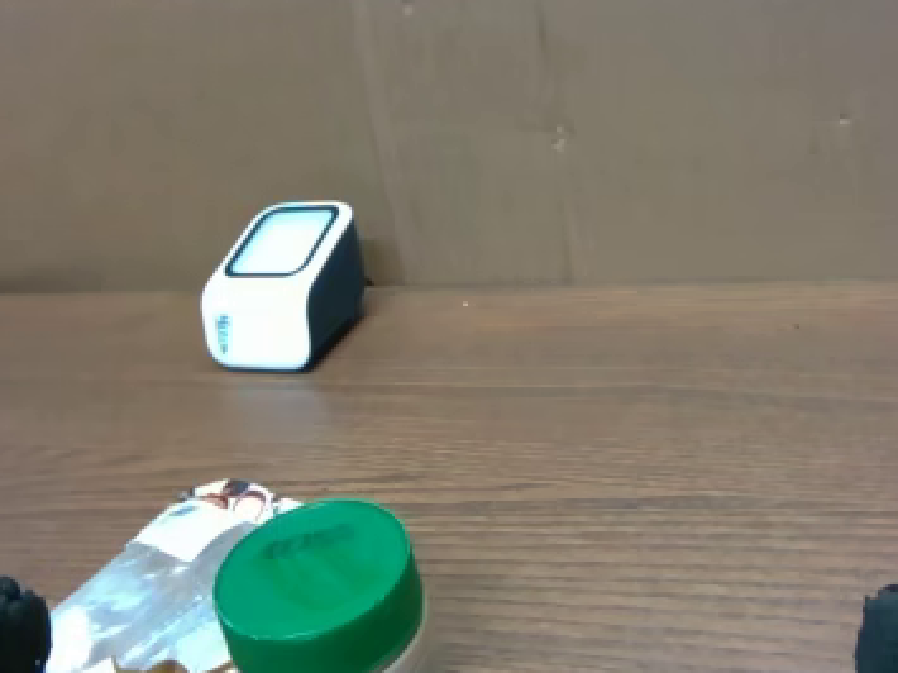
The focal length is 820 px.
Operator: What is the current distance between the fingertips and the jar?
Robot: Measured from the fingertips, the jar is 6.8 in away.
